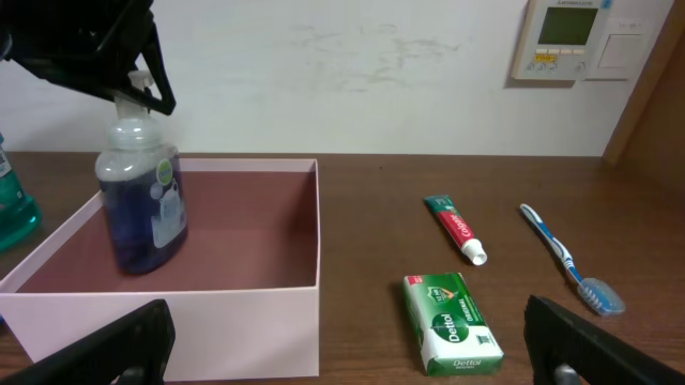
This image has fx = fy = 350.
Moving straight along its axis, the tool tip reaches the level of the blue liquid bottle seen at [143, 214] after 18.7 cm.
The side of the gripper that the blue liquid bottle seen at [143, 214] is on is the left.
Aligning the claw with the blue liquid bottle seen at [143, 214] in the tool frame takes 16.8 cm to the left and 6.9 cm down.
